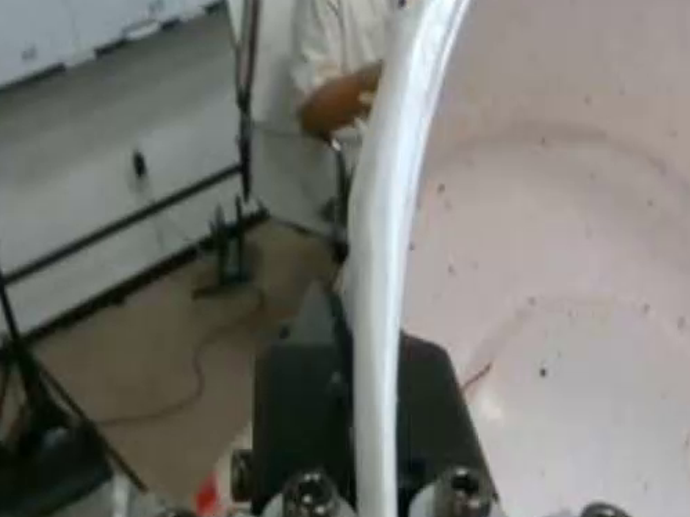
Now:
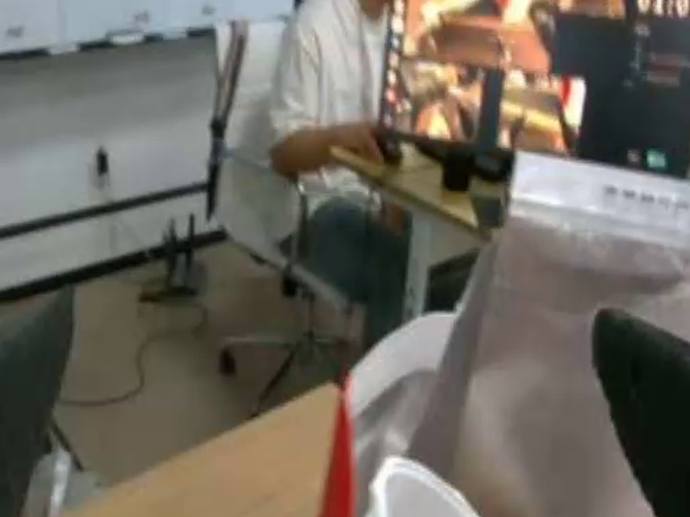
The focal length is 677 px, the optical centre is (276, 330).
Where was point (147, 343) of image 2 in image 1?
[203, 341]
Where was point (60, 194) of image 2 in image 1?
[100, 206]
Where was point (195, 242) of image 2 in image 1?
[243, 224]
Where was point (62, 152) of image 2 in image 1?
[98, 163]
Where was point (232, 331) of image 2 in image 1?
[288, 310]
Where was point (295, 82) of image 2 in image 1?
[314, 31]
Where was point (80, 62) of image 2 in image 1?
[103, 67]
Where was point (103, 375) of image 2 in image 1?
[160, 383]
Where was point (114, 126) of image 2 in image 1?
[146, 124]
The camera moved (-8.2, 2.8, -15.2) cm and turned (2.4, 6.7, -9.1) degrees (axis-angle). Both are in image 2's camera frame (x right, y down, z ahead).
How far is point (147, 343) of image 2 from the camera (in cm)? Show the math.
In image 1: (203, 341)
Lens distortion: small
With the camera's turn undone = (203, 341) rotated by (-2.4, -6.7, 9.1) degrees = (119, 352)
Disparity in x = 119 − 147 = -28 px
Pixels from centre = 119 − 276 = -157 px
Depth = (focal length × move right − pixels from centre × move ahead) ÷ disparity = (677 × (-8.2) − (-157) × (-15.2)) ÷ (-28) = (-5551.4 − 2386.4) ÷ (-28) = -7937.8 ÷ (-28) = 283.5 cm
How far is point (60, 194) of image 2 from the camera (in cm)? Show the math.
In image 1: (100, 206)
Lens distortion: small, but non-square pixels can throw off triangulation
Estimated depth ≈ 307.2 cm
